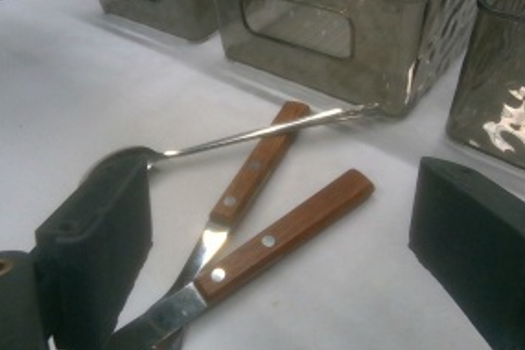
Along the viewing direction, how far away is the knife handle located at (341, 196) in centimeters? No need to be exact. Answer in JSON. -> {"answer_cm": 19}
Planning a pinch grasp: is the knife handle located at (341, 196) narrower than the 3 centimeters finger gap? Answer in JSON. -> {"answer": true}
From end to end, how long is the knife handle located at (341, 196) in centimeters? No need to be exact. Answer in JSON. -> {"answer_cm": 10}
